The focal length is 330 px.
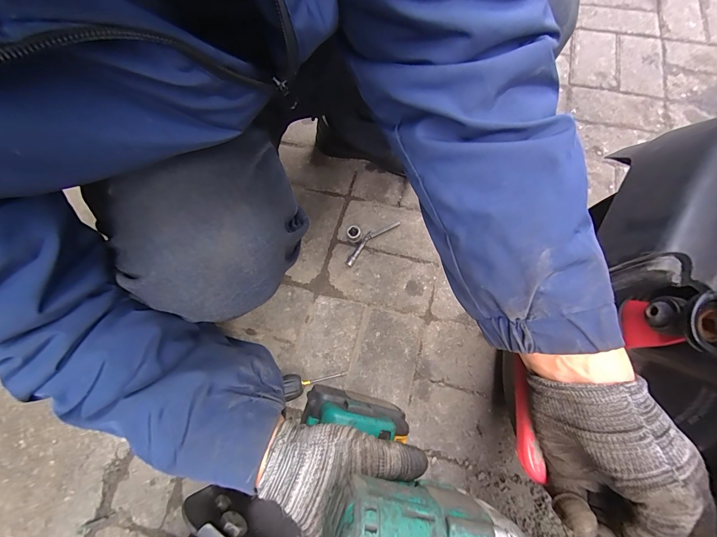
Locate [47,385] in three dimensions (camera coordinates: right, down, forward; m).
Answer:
(-0.214, 0.081, 0.226)

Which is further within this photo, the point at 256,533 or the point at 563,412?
the point at 256,533

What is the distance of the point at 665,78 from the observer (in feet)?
2.420

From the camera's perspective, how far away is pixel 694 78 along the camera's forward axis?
731 millimetres

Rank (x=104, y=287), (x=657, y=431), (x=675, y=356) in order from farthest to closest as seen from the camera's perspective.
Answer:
(x=675, y=356), (x=104, y=287), (x=657, y=431)

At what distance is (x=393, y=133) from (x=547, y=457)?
0.263 metres

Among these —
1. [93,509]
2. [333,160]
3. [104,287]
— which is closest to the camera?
[104,287]

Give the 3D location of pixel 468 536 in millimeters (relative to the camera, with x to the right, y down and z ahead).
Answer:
(54, 132, 162)

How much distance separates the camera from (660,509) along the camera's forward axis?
17.3cm

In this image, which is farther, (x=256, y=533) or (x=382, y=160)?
(x=382, y=160)

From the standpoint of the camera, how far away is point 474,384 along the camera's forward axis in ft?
1.687

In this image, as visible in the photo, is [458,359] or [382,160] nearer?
[458,359]

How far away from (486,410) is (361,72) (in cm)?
48.5

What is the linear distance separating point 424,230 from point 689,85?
0.708 meters

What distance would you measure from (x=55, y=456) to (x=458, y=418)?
0.606 meters

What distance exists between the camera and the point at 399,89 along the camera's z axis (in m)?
0.212

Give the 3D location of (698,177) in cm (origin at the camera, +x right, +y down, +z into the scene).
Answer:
(26.9, -7.2, 25.9)

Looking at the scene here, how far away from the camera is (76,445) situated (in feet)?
1.625

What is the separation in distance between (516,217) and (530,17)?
0.386 feet

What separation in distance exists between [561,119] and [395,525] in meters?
0.246

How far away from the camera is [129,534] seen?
467mm

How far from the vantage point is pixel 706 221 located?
249 mm

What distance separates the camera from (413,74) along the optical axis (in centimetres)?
20.4
